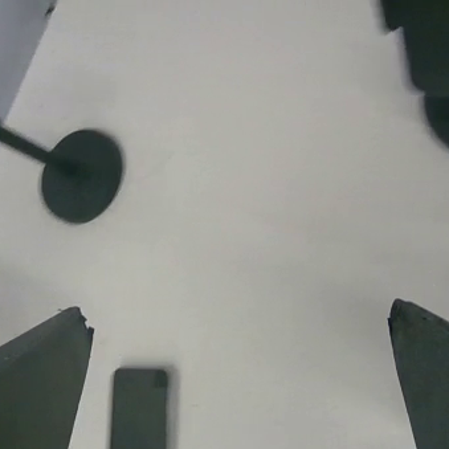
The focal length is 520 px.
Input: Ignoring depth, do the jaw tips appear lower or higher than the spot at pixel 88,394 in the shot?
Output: Higher.
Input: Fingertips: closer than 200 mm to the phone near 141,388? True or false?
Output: False.
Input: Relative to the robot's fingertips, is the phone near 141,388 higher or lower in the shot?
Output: Lower.
